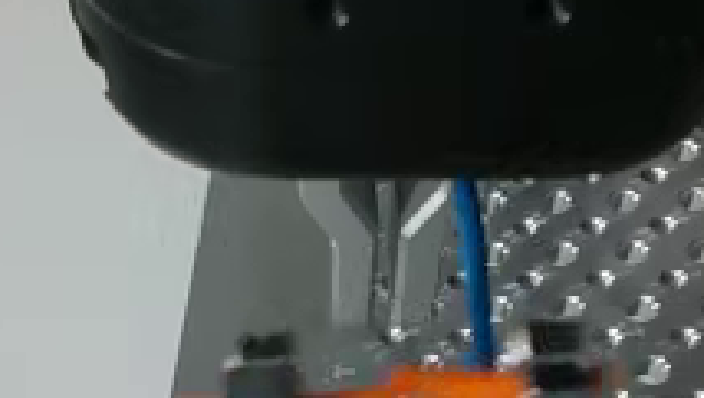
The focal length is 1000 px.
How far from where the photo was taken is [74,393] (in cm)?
31.2

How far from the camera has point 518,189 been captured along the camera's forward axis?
1.035ft

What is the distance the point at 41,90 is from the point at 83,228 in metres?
0.084

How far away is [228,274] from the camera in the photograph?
0.303 m

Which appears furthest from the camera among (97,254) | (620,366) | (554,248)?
(97,254)

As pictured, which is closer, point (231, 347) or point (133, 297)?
point (231, 347)

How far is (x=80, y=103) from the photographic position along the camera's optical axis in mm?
405

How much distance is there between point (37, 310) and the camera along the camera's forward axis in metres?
0.336

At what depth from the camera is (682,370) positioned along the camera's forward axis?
0.270 m

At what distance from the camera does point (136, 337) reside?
323mm

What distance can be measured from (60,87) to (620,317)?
0.249 metres

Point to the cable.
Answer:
(478, 320)

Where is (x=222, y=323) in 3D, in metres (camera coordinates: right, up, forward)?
(-0.038, -0.037, 0.292)

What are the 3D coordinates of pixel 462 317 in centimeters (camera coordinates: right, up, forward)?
(3.1, -3.4, 28.5)

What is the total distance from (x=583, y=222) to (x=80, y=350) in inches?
6.52

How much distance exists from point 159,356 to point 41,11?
0.205m

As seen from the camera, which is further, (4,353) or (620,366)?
(4,353)

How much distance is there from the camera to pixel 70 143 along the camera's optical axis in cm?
38.9
